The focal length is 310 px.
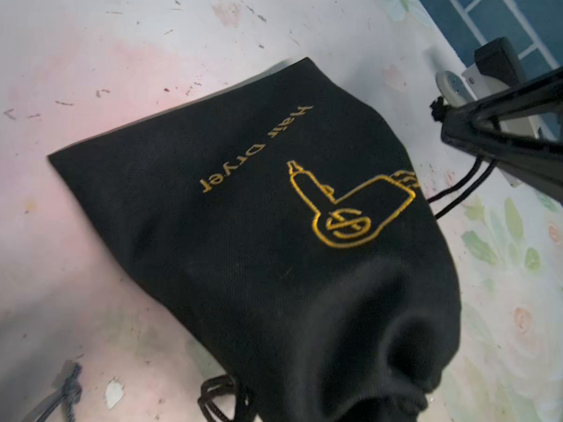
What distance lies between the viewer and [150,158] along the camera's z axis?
187mm

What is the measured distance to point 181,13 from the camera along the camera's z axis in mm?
253

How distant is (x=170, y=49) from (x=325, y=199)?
168mm

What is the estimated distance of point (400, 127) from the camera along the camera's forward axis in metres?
0.355

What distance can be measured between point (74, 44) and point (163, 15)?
0.074m

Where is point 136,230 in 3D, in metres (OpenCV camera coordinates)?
(-0.082, 0.011, 0.164)

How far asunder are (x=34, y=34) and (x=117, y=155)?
9.1 centimetres

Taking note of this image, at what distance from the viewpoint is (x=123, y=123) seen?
0.636 ft

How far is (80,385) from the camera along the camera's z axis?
13.1 centimetres

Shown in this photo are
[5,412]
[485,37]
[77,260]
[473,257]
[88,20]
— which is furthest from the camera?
[485,37]

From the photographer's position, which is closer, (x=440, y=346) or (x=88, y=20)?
(x=440, y=346)

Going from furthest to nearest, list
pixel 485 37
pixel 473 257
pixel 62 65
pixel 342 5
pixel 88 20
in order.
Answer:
pixel 485 37
pixel 342 5
pixel 473 257
pixel 88 20
pixel 62 65

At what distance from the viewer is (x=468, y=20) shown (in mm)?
517

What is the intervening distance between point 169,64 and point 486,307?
0.346 metres

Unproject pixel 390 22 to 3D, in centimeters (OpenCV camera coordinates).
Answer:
(12.1, -20.3, 42.0)

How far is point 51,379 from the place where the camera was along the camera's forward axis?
12.7 centimetres

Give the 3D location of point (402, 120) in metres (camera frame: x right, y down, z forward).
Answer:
(0.120, -0.084, 0.361)

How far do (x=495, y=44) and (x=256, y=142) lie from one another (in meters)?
0.313

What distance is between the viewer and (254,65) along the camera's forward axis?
275 millimetres

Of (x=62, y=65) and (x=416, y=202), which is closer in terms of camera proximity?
(x=416, y=202)

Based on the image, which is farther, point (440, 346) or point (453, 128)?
point (453, 128)

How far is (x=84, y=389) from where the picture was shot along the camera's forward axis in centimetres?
13.3

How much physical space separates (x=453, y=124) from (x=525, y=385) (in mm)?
260
